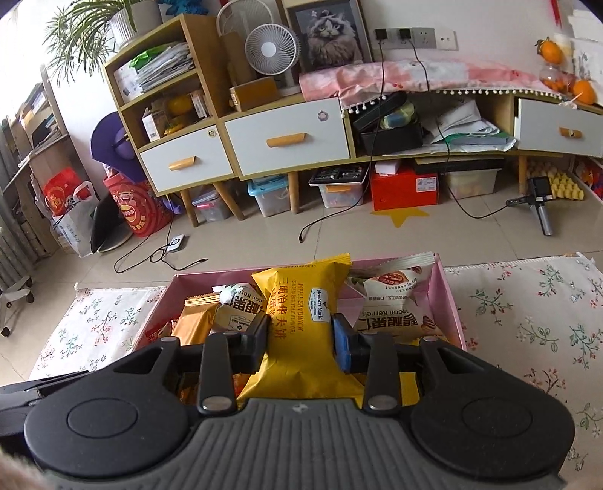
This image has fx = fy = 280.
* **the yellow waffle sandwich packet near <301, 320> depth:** 13.3 cm
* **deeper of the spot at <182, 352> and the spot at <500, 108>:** the spot at <500, 108>
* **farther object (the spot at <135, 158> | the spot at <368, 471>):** the spot at <135, 158>
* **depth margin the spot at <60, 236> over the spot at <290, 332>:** 119.7 cm
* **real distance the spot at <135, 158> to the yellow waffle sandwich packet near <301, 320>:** 118.4 cm
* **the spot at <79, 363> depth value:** 26.4 cm
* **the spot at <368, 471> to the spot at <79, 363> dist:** 39.1 cm
